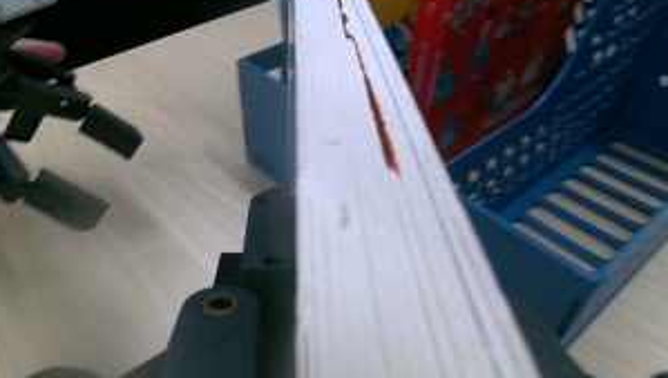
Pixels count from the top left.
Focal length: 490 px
Question: Could you tell me how far apart point (65, 287) and point (175, 171) really are in centimeters? Just the number.
Answer: 12.4

Question: Estimate how far from the lens point (65, 287) is. Report lengths in centimeters. Just the number.
Answer: 29.0

Question: In this image, which is closer: point (472, 180) or point (119, 211)?
Answer: point (472, 180)

Question: Please determine how far apart point (472, 180) and point (52, 343) are. Report lengths in centimeters. Just the number.
Answer: 25.9

Question: is point (175, 171) more distant from the lens than point (52, 343)
Answer yes or no.
Answer: yes

Question: What's the camera depth reading for point (237, 332) in centimeters? Just the number.
Answer: 7.0

